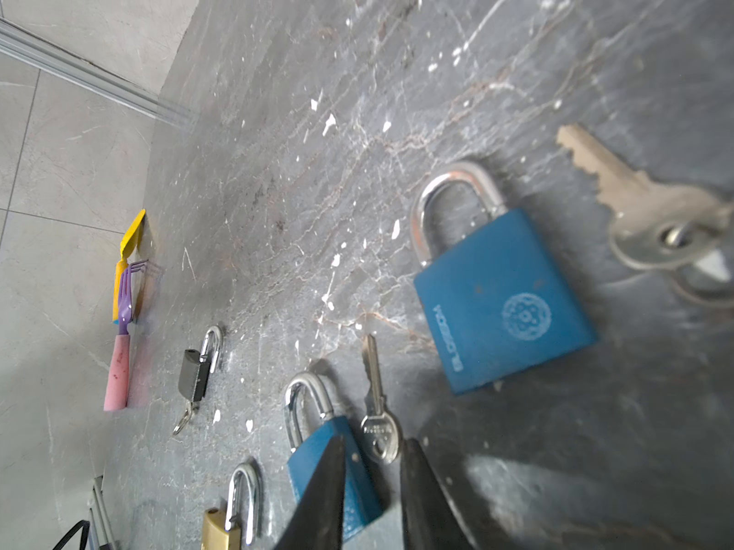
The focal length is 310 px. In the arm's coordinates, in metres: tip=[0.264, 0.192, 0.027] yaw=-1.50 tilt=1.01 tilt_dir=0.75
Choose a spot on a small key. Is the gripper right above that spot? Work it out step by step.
Small key: at (381, 430)
Spot straight below the gripper: (404, 440)
Gap right in the picture ≈ -0.011 m
Gap up in the picture ≈ 0.002 m
Picture right, in the arm's axes = (cos(yaw), sin(yaw)) = (cos(-1.50), sin(-1.50)) = (0.071, -0.997)
Picture up, in the arm's axes = (-sin(yaw), cos(yaw)) = (0.997, 0.071)
Move = gap right * picture right + gap up * picture up = -0.011 * (0.071, -0.997) + 0.002 * (0.997, 0.071) = (0.001, 0.011) m
Goal = tip + move = (0.264, 0.192) + (0.001, 0.011) = (0.265, 0.203) m
Length of the move = sqrt(0.001^2 + 0.011^2) = 0.011 m
Lined up (within 0.02 m)? 0.011 < 0.02, so yes
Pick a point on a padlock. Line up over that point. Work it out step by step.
Padlock: at (507, 319)
Spot straight below the gripper: (404, 440)
Gap right in the picture ≈ 0.045 m
Gap up in the picture ≈ 0.034 m
Picture right, in the arm's axes = (cos(yaw), sin(yaw)) = (cos(-1.50), sin(-1.50)) = (0.071, -0.997)
Picture up, in the arm's axes = (-sin(yaw), cos(yaw)) = (0.997, 0.071)
Move = gap right * picture right + gap up * picture up = 0.045 * (0.071, -0.997) + 0.034 * (0.997, 0.071) = (0.037, -0.042) m
Goal = tip + move = (0.264, 0.192) + (0.037, -0.042) = (0.301, 0.150) m
Length of the move = sqrt(0.037^2 + (-0.042)^2) = 0.056 m
Lined up already (within 0.02 m)? 0.056 >= 0.02, so no
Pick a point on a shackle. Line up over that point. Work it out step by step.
Shackle: at (467, 173)
Spot straight below the gripper: (404, 440)
Gap right in the picture ≈ 0.036 m
Gap up in the picture ≈ 0.076 m
Picture right, in the arm's axes = (cos(yaw), sin(yaw)) = (cos(-1.50), sin(-1.50)) = (0.071, -0.997)
Picture up, in the arm's axes = (-sin(yaw), cos(yaw)) = (0.997, 0.071)
Move = gap right * picture right + gap up * picture up = 0.036 * (0.071, -0.997) + 0.076 * (0.997, 0.071) = (0.078, -0.030) m
Goal = tip + move = (0.264, 0.192) + (0.078, -0.030) = (0.342, 0.162) m
Length of the move = sqrt(0.078^2 + (-0.030)^2) = 0.084 m
Lined up already (within 0.02 m)? 0.084 >= 0.02, so no
